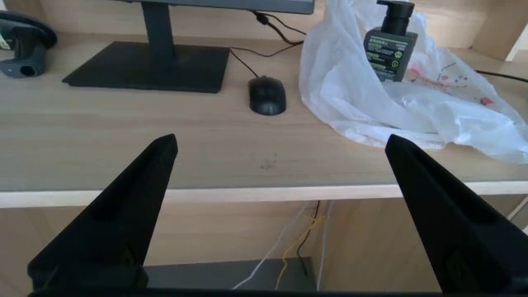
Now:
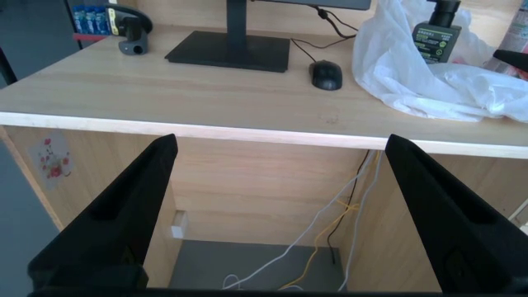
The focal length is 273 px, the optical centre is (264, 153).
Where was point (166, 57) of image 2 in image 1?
[64, 80]
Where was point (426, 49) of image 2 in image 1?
[381, 61]
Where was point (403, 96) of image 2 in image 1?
[356, 123]
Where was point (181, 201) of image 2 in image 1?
hidden
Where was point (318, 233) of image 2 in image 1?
[287, 246]
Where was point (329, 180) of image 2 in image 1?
hidden
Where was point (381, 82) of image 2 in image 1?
[330, 104]
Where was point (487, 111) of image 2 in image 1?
[451, 141]
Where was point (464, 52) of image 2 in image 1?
[422, 58]
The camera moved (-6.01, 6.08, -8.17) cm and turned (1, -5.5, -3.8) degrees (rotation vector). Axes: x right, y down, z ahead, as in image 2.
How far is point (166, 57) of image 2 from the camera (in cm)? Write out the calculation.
Same point in image 1: (64, 80)
Lens distortion: small
Corrected for the turn = (64, 80) rotated by (-1, 5.5, 3.8) degrees = (107, 78)
Shift in x = 107 − 166 = -59 px
Pixels from centre = 107 − 264 = -157 px
Depth = (focal length × move right − pixels from centre × move ahead) / shift = (273 × (-6.01) − (-157) × (-8.17)) / (-59) = (-1640.73 − 1282.69) / (-59) = -2923.42 / (-59) = 49.5 cm
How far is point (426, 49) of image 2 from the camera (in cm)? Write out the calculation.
Same point in image 1: (381, 61)
Lens distortion: small
Corrected for the turn = (381, 61) rotated by (-1, 5.5, 3.8) degrees = (419, 71)
Shift in y = 71 − 49 = 22 px
Pixels from centre = 71 − 153 = -82 px
Depth = (focal length × move down − pixels from centre × move ahead) / shift = (273 × 6.08 − (-82) × (-8.17)) / 22 = (1659.84 − 669.94) / 22 = 989.9 / 22 = 45.0 cm
